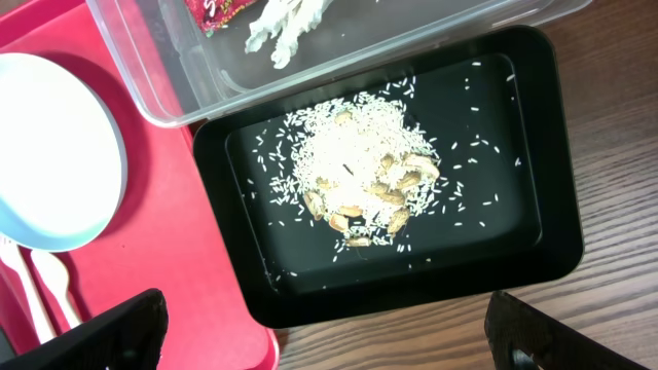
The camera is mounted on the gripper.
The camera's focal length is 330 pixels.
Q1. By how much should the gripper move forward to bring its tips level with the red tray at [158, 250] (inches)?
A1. I'd say 7.9 in.

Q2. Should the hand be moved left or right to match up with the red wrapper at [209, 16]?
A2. Left for the red wrapper at [209, 16].

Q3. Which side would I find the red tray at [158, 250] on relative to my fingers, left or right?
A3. The red tray at [158, 250]? left.

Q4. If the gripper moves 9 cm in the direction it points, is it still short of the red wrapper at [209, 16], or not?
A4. Yes.

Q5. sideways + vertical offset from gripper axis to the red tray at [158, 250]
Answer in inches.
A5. In the end effector's frame, pointing the fingers straight at the red tray at [158, 250] calls for a shift of 6.6 in to the left and 5.0 in down.

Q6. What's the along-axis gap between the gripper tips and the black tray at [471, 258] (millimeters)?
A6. The black tray at [471, 258] is 165 mm ahead.

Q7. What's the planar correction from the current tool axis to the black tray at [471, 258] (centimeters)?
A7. In the gripper frame, pointing the fingers straight at the black tray at [471, 258] calls for a shift of 12.6 cm to the right and 10.8 cm down.

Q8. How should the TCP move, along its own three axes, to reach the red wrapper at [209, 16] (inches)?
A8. Move 3.7 in to the left, 3.3 in up and 8.7 in forward.

